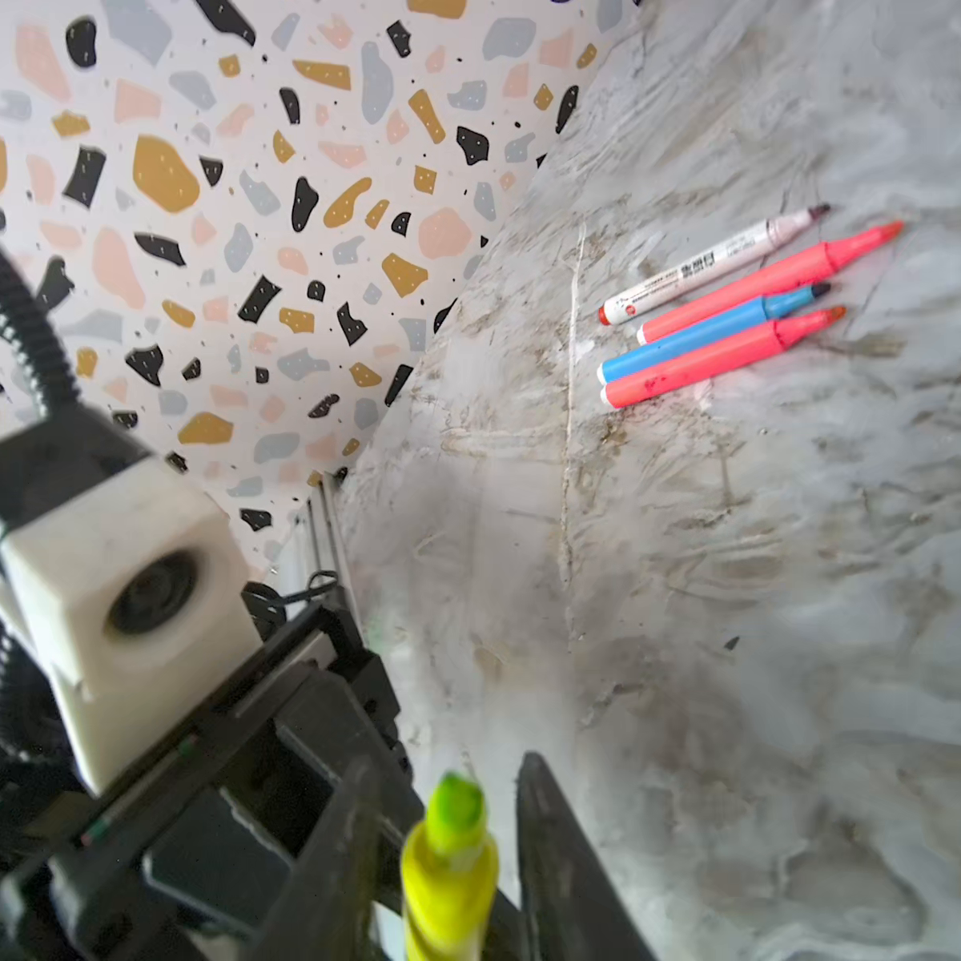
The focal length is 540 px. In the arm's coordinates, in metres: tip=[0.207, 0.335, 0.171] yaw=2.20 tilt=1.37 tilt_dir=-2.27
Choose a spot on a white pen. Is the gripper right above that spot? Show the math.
White pen: at (744, 248)
Spot straight below the gripper: (827, 894)
Error right in the picture ≈ 0.090 m (as if seen from straight overhead; perspective puts the point's pixel left of the landing spot)
Error up in the picture ≈ 0.244 m
Picture right, in the arm's axes = (cos(yaw), sin(yaw)) = (cos(2.20), sin(2.20)) = (-0.589, 0.808)
Picture up, in the arm's axes = (-sin(yaw), cos(yaw)) = (-0.808, -0.589)
Move = error right × picture right + error up × picture up = 0.090 × (-0.589, 0.808) + 0.244 × (-0.808, -0.589) = (-0.250, -0.071) m
New position = tip + move = (0.207, 0.335) + (-0.250, -0.071) = (-0.043, 0.264) m
Distance to move = √((-0.250)² + (-0.071)²) = 0.260 m
Lined up (within 0.02 m)? 0.260 ≥ 0.02, so no
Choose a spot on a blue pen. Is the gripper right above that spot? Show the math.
Blue pen: at (782, 305)
Spot straight below the gripper: (827, 894)
Error right in the picture ≈ 0.086 m (as if seen from straight overhead; perspective puts the point's pixel left of the landing spot)
Error up in the picture ≈ 0.197 m
Picture right, in the arm's axes = (cos(yaw), sin(yaw)) = (cos(2.20), sin(2.20)) = (-0.589, 0.808)
Picture up, in the arm's axes = (-sin(yaw), cos(yaw)) = (-0.808, -0.589)
Move = error right × picture right + error up × picture up = 0.086 × (-0.589, 0.808) + 0.197 × (-0.808, -0.589) = (-0.210, -0.047) m
New position = tip + move = (0.207, 0.335) + (-0.210, -0.047) = (-0.003, 0.288) m
Distance to move = √((-0.210)² + (-0.047)²) = 0.215 m
Lined up (within 0.02 m)? 0.215 ≥ 0.02, so no
